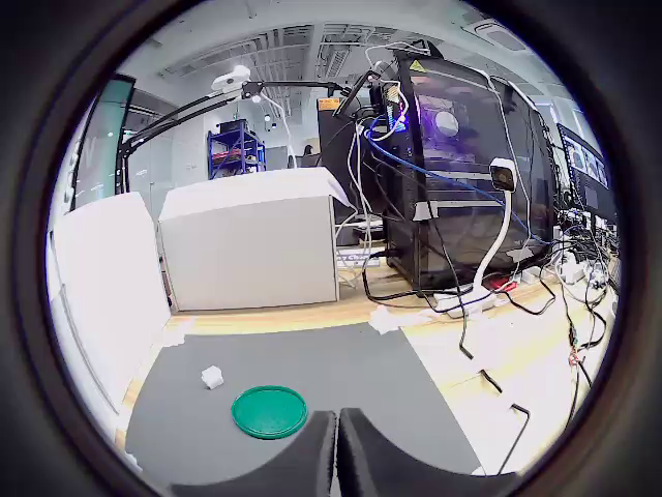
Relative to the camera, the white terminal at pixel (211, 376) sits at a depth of 0.30 metres.
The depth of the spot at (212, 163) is 4.11 metres.
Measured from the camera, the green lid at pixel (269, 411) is 0.26 metres away.
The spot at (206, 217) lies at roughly 0.46 metres from the camera.
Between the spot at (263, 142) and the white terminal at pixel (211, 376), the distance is 5.02 metres.
